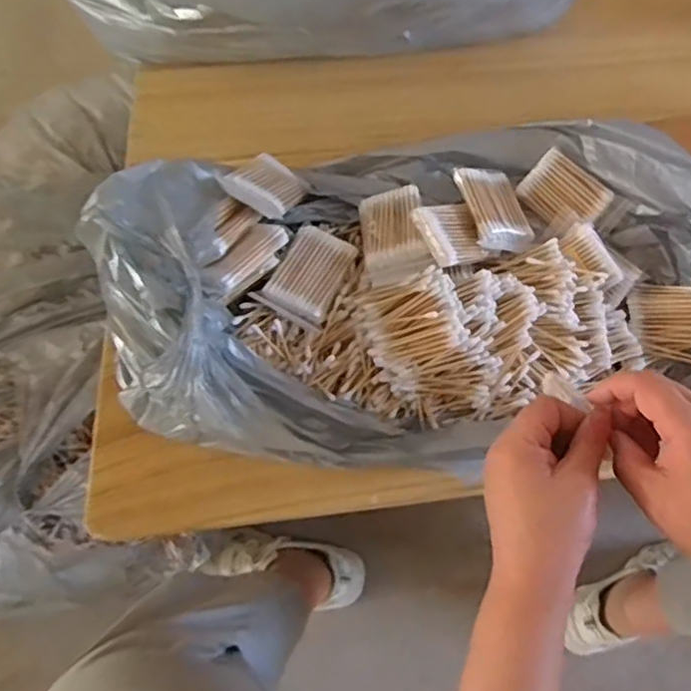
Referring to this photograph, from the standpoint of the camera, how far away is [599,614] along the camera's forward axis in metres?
0.860

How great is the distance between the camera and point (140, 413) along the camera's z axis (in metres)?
0.552

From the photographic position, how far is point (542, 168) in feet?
1.890

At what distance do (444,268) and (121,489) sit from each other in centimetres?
31.0

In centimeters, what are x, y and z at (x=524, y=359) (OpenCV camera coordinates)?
(15.0, 1.1, 53.8)

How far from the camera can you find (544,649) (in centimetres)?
34.9

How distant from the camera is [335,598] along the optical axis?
95.1cm

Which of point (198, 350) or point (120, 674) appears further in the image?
point (120, 674)

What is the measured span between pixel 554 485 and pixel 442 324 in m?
0.179

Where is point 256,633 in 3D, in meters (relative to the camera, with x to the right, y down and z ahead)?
(-0.076, 0.270, 0.678)

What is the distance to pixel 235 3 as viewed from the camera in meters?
0.522

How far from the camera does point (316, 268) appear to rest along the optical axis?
0.594m

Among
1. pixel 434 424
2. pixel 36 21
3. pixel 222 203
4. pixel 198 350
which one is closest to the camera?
pixel 198 350

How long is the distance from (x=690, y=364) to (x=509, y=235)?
18.9 cm

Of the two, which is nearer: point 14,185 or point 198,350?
point 198,350

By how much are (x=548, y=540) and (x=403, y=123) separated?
1.628ft

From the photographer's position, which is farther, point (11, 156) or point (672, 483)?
point (11, 156)

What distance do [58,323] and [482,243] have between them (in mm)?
668

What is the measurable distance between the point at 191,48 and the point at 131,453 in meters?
0.403

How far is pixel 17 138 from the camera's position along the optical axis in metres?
1.173

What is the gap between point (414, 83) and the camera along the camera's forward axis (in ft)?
2.335

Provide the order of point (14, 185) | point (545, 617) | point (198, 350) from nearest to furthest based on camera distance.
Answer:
1. point (545, 617)
2. point (198, 350)
3. point (14, 185)

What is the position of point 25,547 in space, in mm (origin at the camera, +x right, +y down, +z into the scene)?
(-348, 224, 847)
